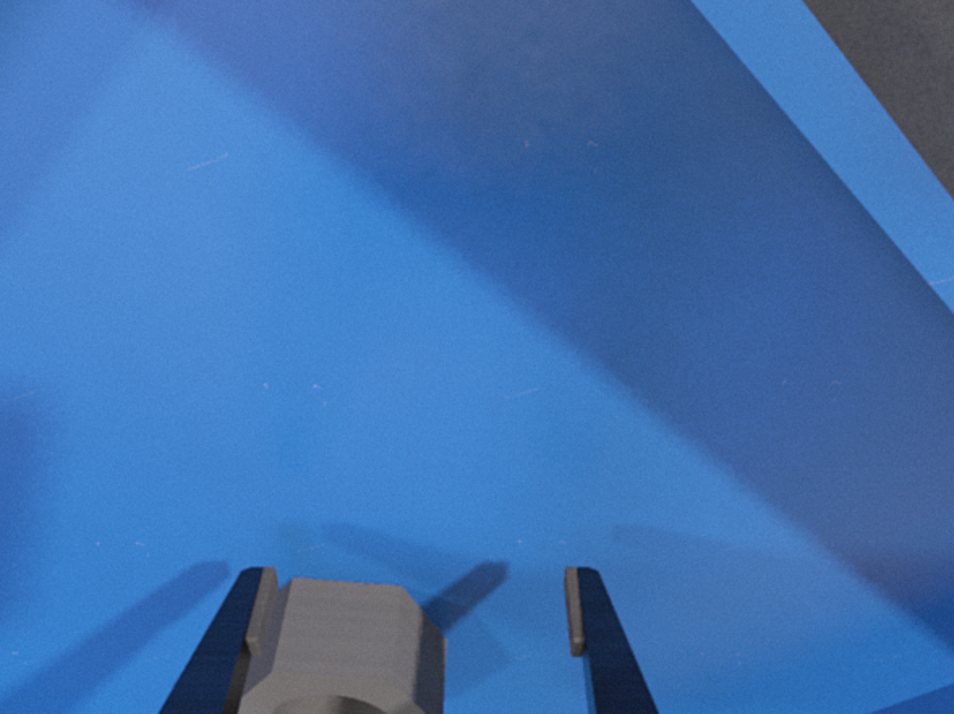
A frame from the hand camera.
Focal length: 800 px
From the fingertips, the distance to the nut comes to 0.027 meters.
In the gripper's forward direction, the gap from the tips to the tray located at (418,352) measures 0.011 meters.
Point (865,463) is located 0.080 meters from the end effector's fingertips.
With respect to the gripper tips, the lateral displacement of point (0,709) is 0.111 meters to the left.
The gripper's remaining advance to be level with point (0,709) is 0.019 meters.
